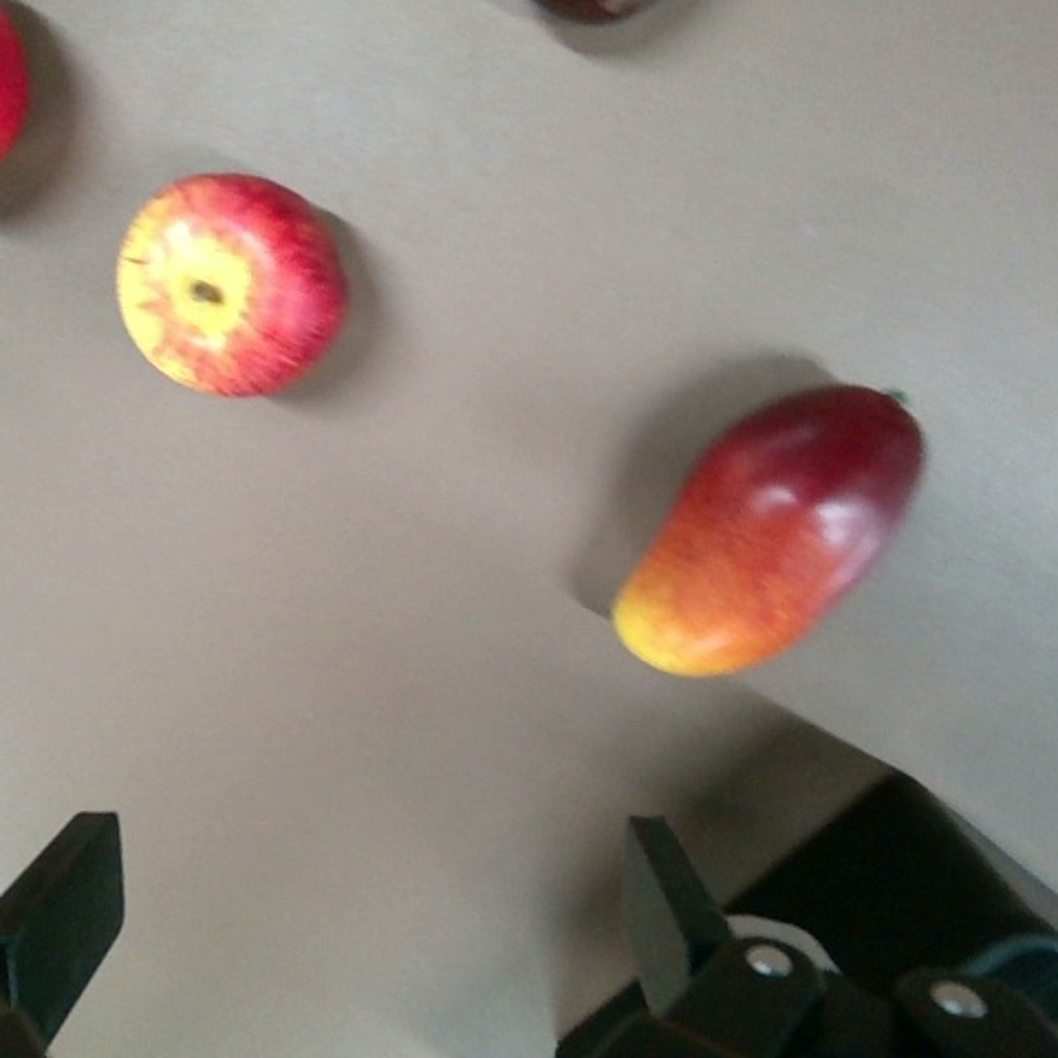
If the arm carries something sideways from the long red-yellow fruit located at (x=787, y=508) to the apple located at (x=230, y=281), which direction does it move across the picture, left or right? left
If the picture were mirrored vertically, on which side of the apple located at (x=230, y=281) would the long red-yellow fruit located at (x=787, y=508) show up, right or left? right
